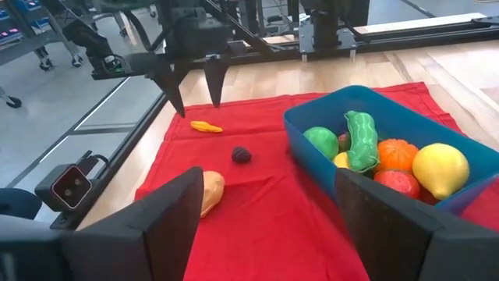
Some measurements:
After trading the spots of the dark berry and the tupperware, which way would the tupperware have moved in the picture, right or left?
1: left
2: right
1
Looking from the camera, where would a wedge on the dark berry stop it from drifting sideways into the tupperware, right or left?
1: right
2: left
1
